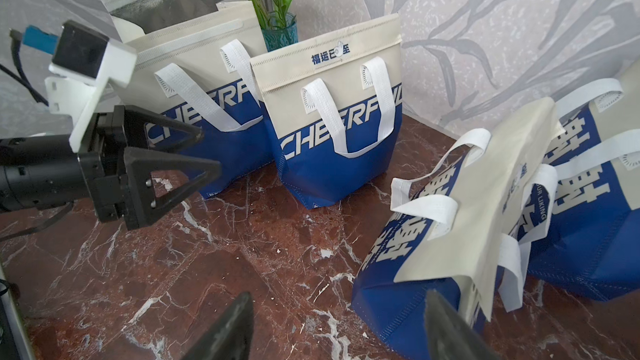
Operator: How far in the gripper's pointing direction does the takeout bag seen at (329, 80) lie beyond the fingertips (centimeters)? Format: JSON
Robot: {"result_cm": 23.4}
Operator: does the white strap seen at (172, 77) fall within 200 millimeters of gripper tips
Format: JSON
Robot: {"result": false}
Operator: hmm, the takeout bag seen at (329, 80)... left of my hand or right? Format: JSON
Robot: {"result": "left"}
